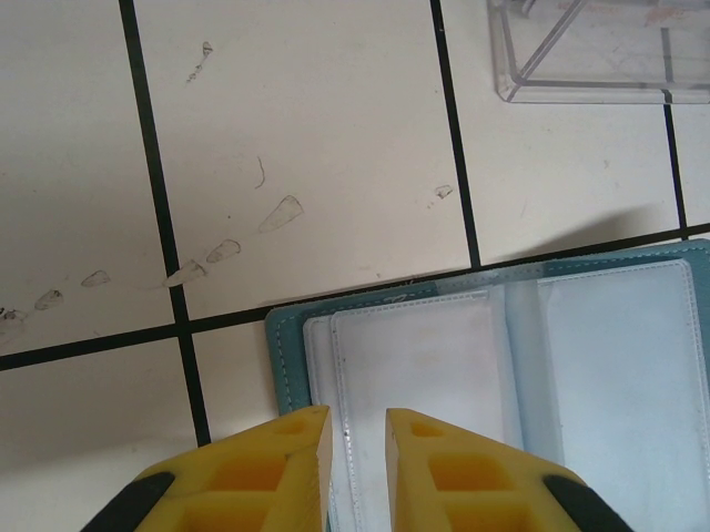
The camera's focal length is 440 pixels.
1. Tell me if the point at x=549, y=451 is nearer to the camera than 7.3 cm.
(1) Yes
(2) No
(2)
2. the point at x=436, y=267 further from lens than the point at x=192, y=180
(1) No
(2) Yes
(2)
3. i need the depth for the point at x=361, y=234
(1) 7.7 cm
(2) 14.5 cm
(2)
4. How far is the point at x=361, y=234 located from the point at x=675, y=435?
(1) 66.5 cm
(2) 22.6 cm
(3) 38.8 cm
(4) 13.2 cm
(4)
5. Tell me if the point at x=675, y=435 is nearer to the camera than 9 cm.
(1) No
(2) Yes
(1)
6. If you stretched a string from the point at x=154, y=210 straight to the point at x=549, y=451, how long would it be?
(1) 7.4 cm
(2) 10.6 cm
(3) 5.2 cm
(4) 15.2 cm
(4)
7. Give me the range from the camera to the point at x=53, y=205.
(1) 18.7 cm
(2) 12.2 cm
(2)
8. distance from camera to the point at x=154, y=210?
(1) 25.5 cm
(2) 12.9 cm
(2)
